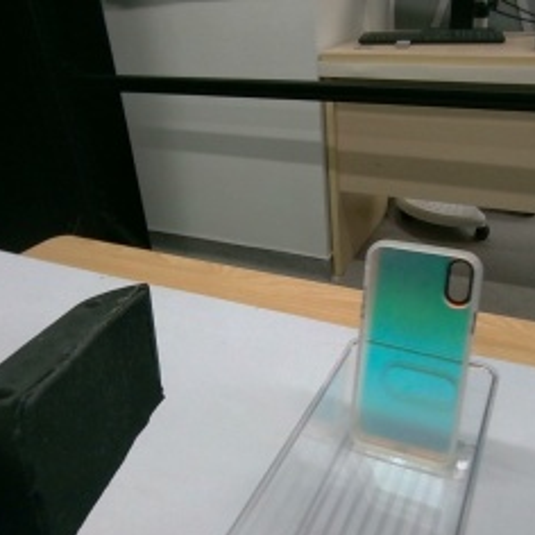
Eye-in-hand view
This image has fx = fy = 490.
> Does a leftward nudge carry the oval black-rimmed cutout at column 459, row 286 toward the centre or away from the centre of the image?
toward the centre
> Would you need to subtract from the phone case at column 422, row 284's x-coordinate to reach the centre's x?
yes
